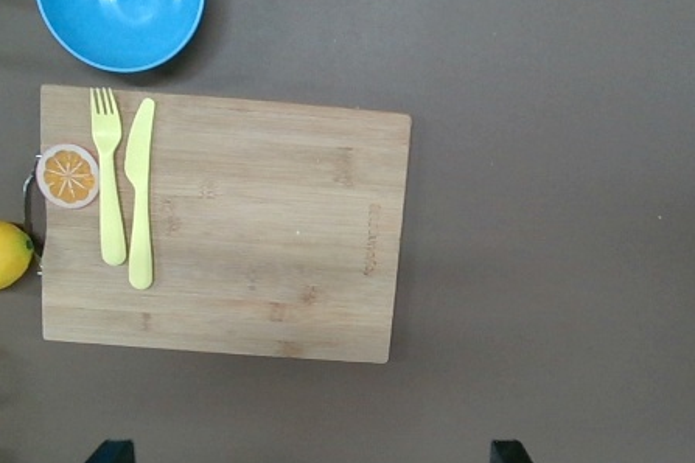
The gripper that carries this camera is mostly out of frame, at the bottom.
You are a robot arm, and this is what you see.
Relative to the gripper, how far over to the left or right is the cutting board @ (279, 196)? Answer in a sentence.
The lateral offset of the cutting board @ (279, 196) from the gripper fingertips is 57 mm to the left.
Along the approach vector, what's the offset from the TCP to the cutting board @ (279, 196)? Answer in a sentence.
In the pointing direction, the distance still to close between the jaws and the cutting board @ (279, 196) is 392 mm.
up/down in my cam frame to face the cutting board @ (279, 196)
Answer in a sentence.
Judging by the wrist camera, the tool tip reaches alignment with the cutting board @ (279, 196) by moving up.
